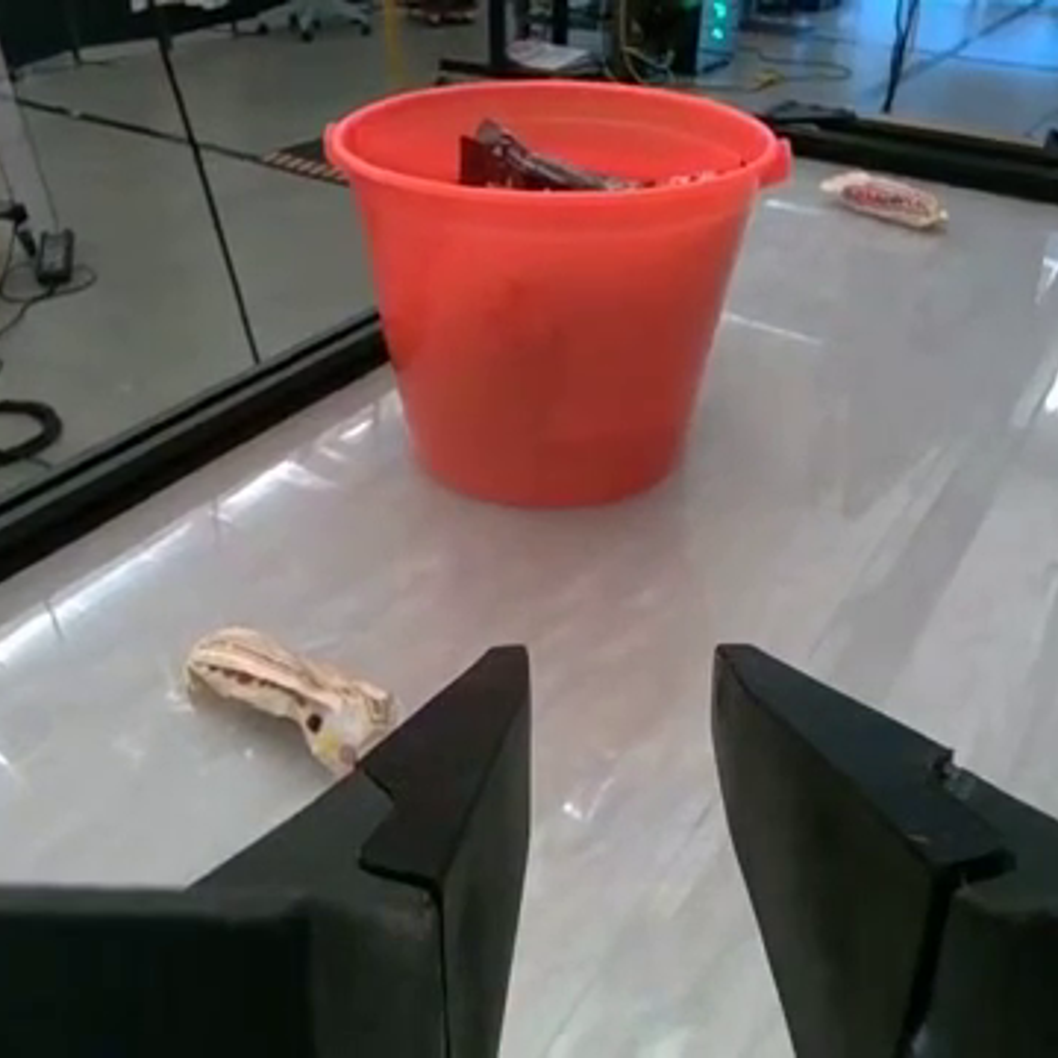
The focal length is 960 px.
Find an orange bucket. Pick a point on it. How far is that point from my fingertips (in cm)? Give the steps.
Where the fingertips would meet: at (622, 705), depth ≈ 11.0 cm
Orange bucket: at (556, 277), depth ≈ 29.6 cm
Forward = object depth - fingertip depth = 29.6 - 11.0 = 18.6 cm
Right of the fingertips ≈ -0.3 cm
Down from the fingertips ≈ -10.0 cm
Straight-line distance = √(forward² + right² + down²) = √(18.6² + (-0.3)² + (-10.0)²) = 21.1 cm
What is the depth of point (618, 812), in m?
0.259
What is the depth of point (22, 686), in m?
0.293
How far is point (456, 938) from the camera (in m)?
0.063
